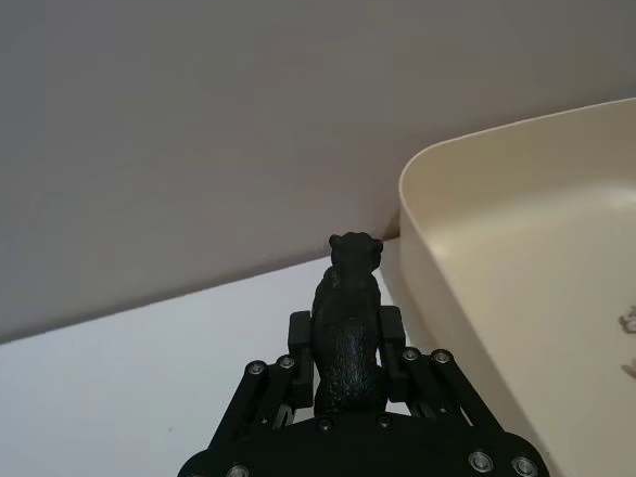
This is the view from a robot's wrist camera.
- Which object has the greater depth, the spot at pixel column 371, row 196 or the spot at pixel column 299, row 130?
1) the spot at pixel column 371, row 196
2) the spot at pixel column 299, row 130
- 1
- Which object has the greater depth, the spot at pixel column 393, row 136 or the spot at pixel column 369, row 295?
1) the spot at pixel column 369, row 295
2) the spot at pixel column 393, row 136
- 2
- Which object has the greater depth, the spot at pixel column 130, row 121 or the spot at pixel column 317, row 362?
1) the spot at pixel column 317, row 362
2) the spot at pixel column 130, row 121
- 2
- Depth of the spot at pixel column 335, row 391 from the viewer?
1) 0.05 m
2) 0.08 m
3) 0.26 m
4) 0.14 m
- 4
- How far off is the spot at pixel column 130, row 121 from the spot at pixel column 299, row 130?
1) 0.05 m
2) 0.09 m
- 2
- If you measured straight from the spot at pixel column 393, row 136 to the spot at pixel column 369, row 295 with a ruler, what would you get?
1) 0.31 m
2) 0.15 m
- 2
